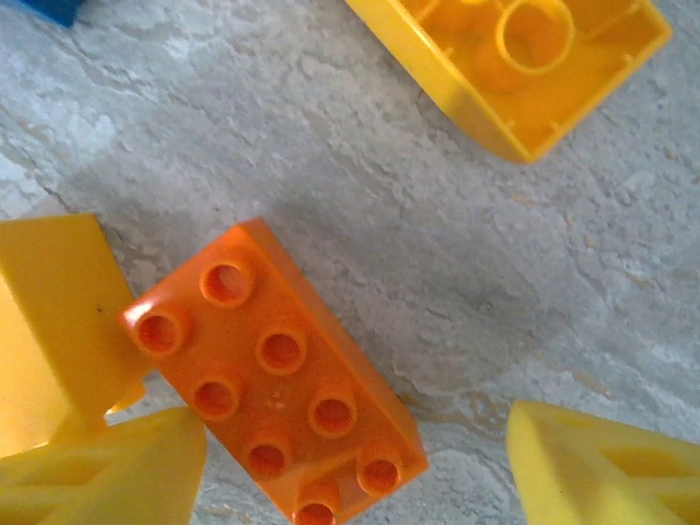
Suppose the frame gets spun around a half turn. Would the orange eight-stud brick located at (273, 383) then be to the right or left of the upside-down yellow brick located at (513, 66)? right
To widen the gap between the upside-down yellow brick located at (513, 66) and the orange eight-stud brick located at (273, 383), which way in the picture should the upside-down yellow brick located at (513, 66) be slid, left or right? right
